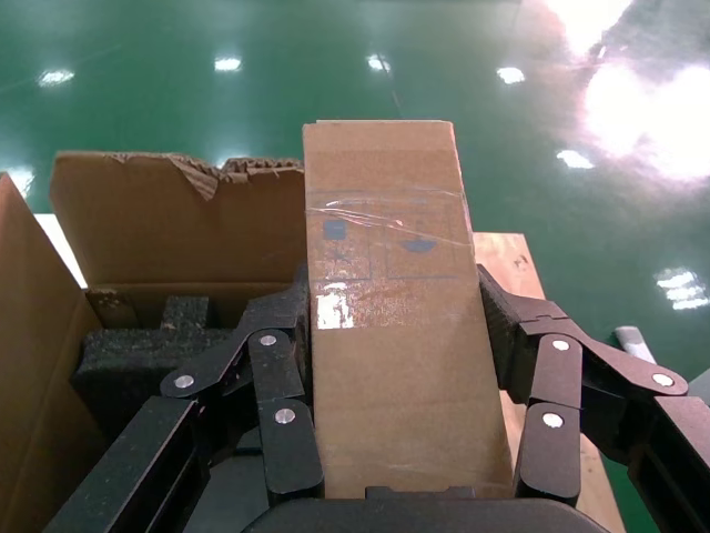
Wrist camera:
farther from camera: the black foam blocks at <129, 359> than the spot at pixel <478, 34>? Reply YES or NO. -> NO
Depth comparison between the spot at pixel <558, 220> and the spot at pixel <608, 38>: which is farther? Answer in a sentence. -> The spot at pixel <608, 38> sits farther back.
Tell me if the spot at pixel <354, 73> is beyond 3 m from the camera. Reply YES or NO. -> NO
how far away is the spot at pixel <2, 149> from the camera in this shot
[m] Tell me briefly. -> Close to 1.53 m.
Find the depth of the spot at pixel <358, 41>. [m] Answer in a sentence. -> That's 2.17 m.
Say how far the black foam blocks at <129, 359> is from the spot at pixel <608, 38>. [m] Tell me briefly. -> About 2.87 m.
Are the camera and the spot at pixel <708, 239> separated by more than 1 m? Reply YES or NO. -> YES
